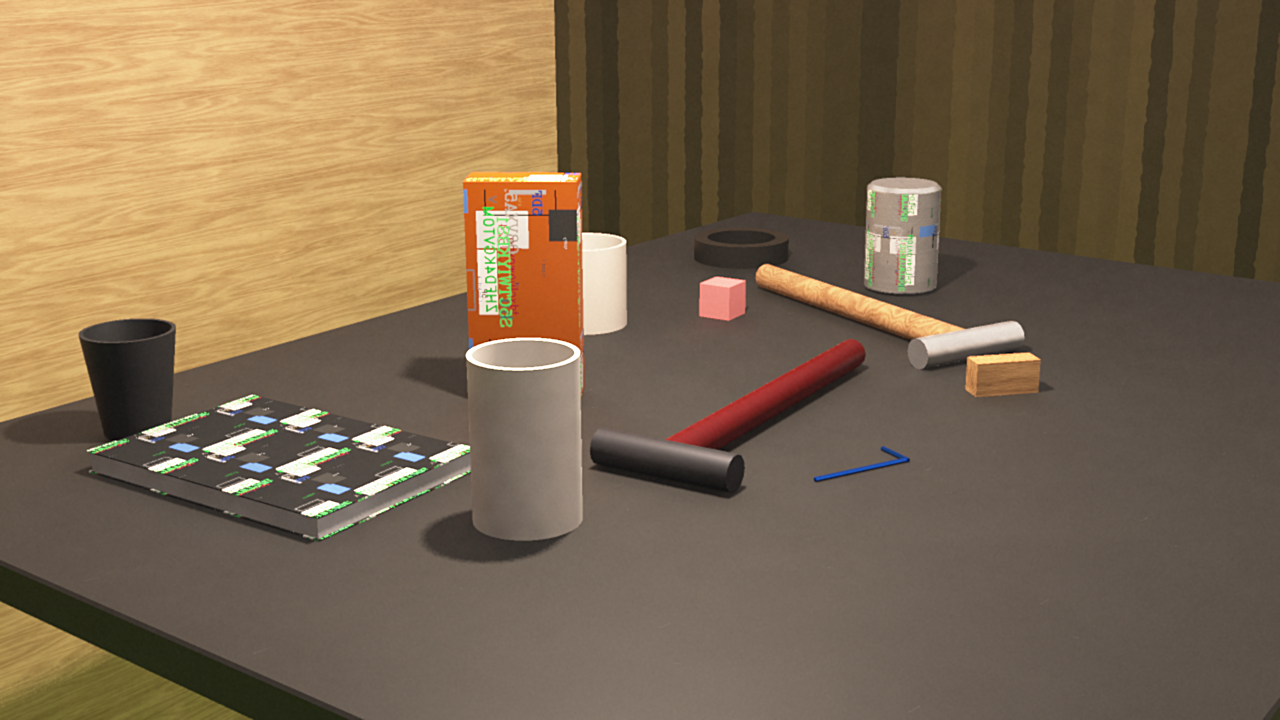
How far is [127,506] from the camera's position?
3.452 feet

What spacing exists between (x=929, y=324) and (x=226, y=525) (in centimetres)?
66.3

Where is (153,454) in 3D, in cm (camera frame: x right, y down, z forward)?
(-34.2, 6.6, 110.3)

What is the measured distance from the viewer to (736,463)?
1.07m

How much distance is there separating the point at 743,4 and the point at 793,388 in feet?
11.30

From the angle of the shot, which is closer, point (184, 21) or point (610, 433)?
point (610, 433)

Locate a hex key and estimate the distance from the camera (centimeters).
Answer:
[868, 467], 110.8 centimeters

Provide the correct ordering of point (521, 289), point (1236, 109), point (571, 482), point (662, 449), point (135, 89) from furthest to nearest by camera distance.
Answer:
point (1236, 109) > point (135, 89) > point (521, 289) > point (662, 449) > point (571, 482)

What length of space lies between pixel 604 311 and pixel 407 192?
0.63 metres

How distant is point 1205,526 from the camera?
3.305ft

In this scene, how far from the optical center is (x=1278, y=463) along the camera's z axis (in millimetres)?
1118

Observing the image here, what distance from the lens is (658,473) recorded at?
1087mm

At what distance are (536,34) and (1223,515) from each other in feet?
4.43

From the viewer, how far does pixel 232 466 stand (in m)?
1.08

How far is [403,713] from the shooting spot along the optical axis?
78.2 cm

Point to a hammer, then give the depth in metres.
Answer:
(722, 427), 1.139 metres

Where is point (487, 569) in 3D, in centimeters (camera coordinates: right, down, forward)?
(-9.2, 12.7, 95.0)

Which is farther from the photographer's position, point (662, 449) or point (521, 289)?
point (521, 289)

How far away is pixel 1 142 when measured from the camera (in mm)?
1552
